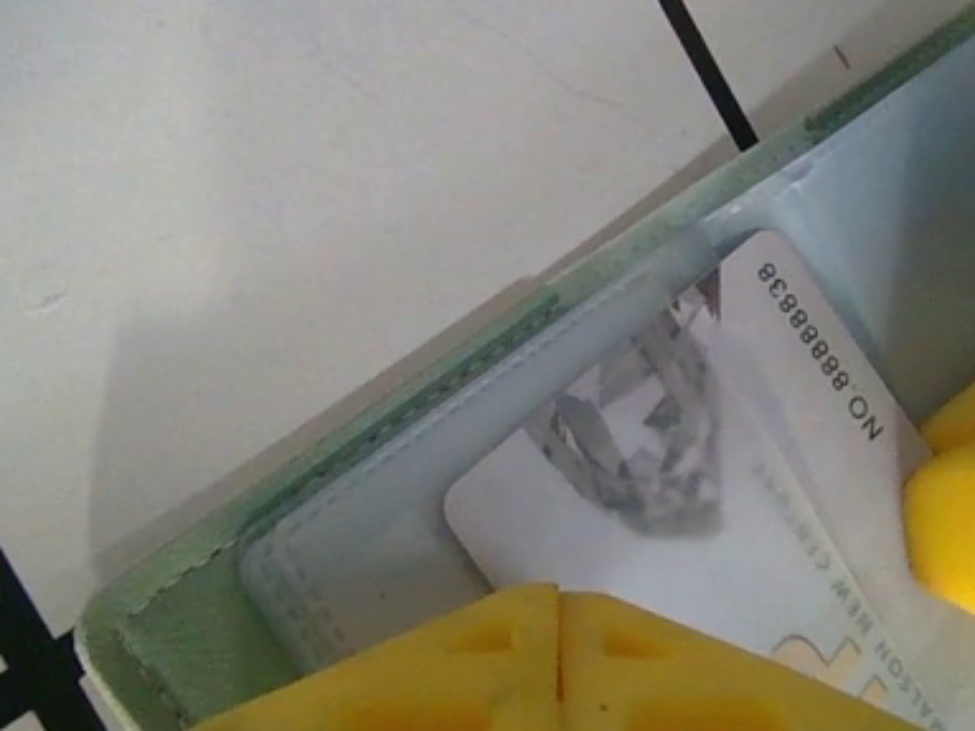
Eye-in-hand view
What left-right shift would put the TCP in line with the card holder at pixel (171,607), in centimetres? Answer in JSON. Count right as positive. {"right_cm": -3.3}
